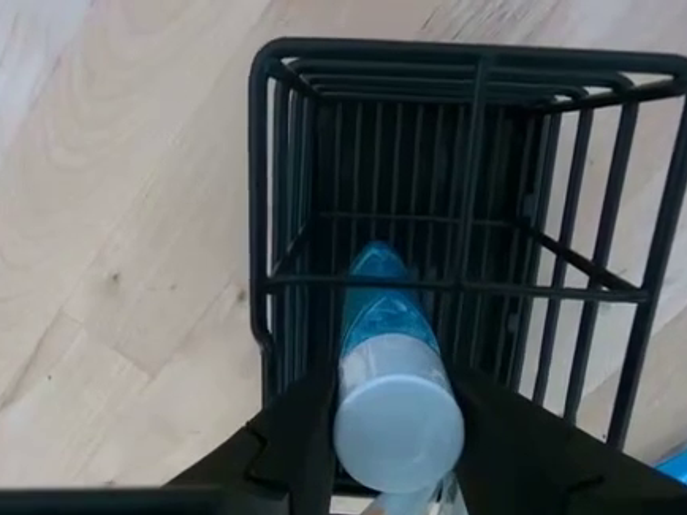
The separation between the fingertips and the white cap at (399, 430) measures 0.027 meters.
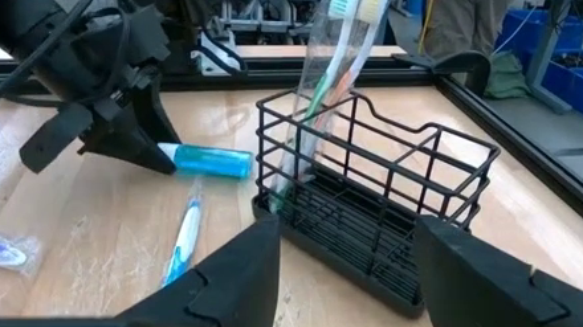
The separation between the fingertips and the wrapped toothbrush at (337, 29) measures 0.183 meters.
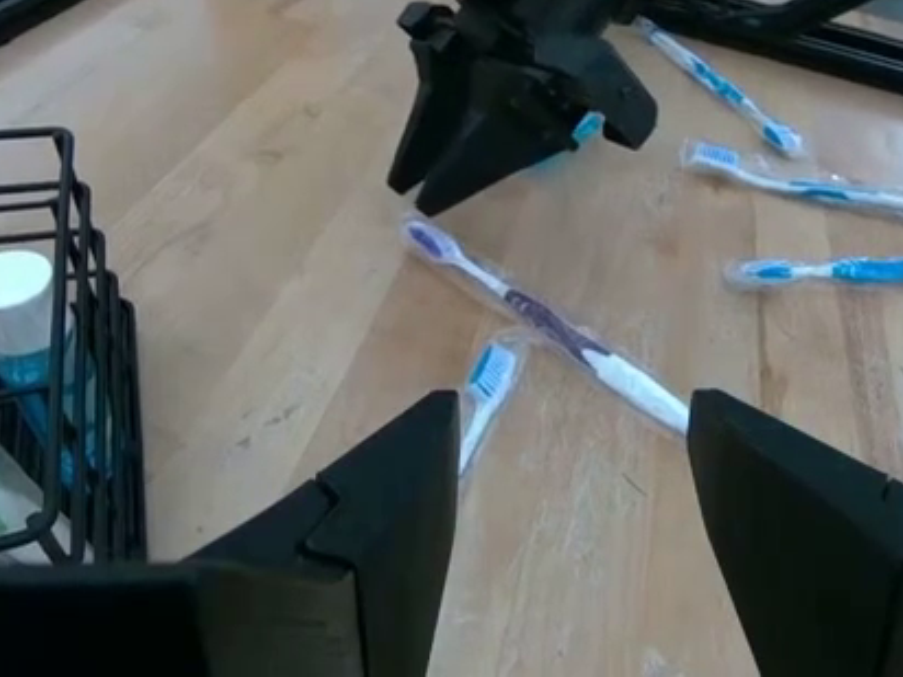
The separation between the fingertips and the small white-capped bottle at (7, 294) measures 0.164 meters.
